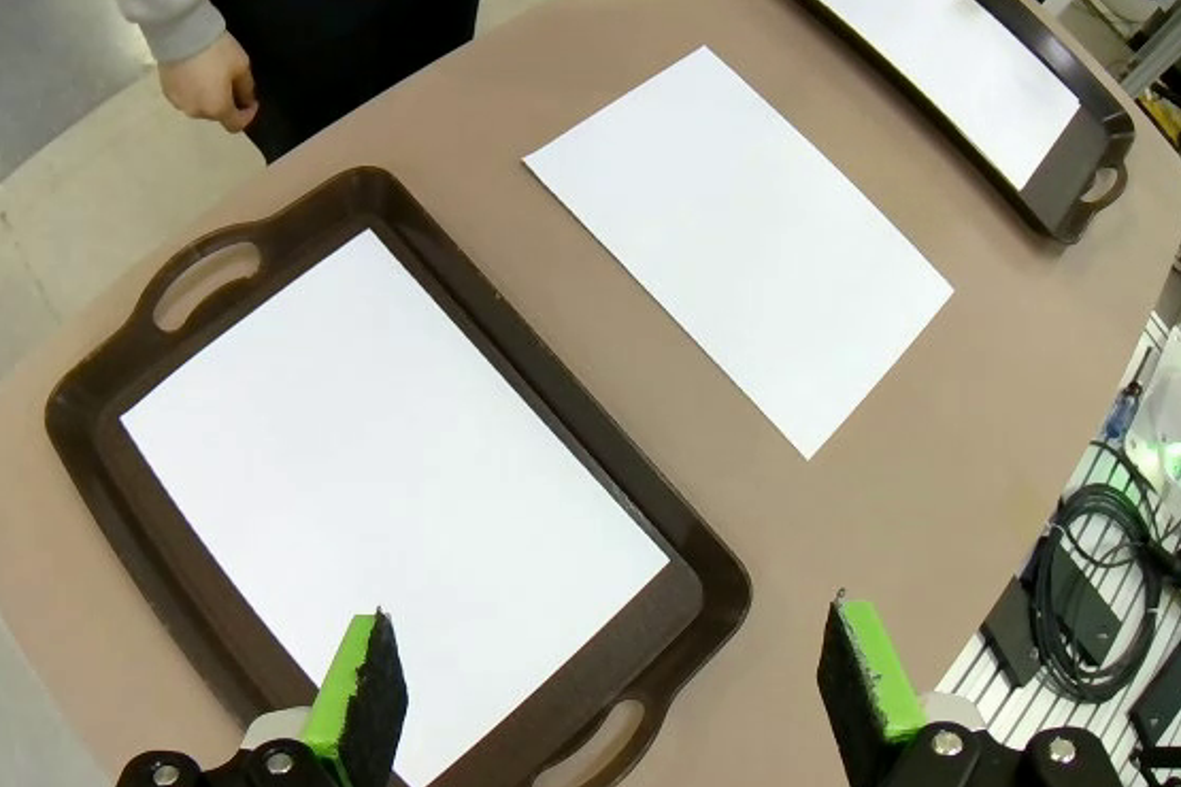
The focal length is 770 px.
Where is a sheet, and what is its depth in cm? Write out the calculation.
Pixel: (713, 201)
Endpoints: (619, 99), (883, 377)
Apparent size = √((883 − 619)² + (377 − 99)²) = 383 px
True size ≈ 29.5 cm
Depth = focal length × true size ÷ apparent size = 770 × 29.5 ÷ 383 = 59.3 cm
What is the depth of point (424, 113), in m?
0.54
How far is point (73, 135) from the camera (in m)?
1.38
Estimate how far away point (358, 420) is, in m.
0.46
